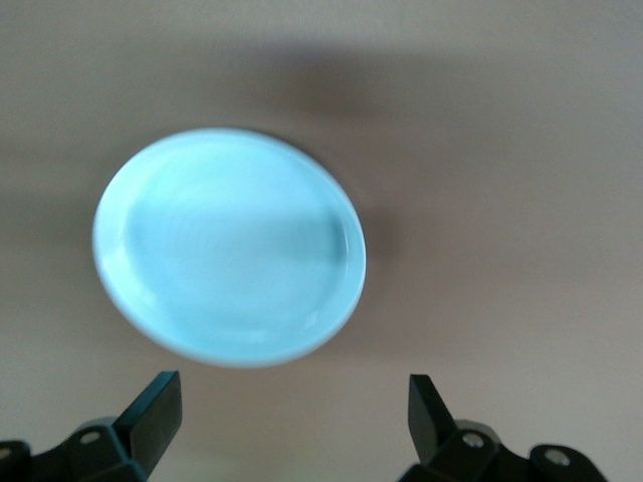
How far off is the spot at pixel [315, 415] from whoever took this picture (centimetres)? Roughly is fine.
36 centimetres
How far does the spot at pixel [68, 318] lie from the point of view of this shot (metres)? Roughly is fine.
0.30 metres
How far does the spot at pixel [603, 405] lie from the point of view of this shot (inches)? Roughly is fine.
14 inches
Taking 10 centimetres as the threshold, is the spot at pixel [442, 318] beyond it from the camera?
Yes
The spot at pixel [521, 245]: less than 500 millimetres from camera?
Yes
